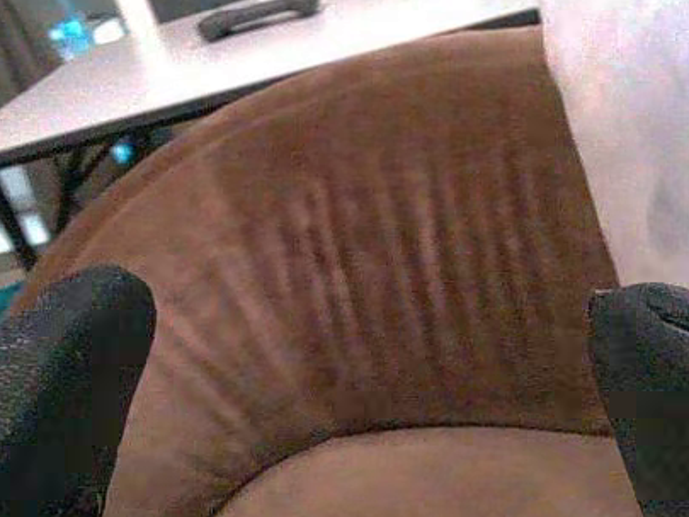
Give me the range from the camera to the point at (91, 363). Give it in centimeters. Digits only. 7.6
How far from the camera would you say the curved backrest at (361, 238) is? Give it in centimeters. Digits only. 68.8
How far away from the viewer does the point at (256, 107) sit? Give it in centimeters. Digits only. 73.8
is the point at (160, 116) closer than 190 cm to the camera Yep.
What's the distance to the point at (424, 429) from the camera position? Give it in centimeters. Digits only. 75.1
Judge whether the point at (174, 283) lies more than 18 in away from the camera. Yep.
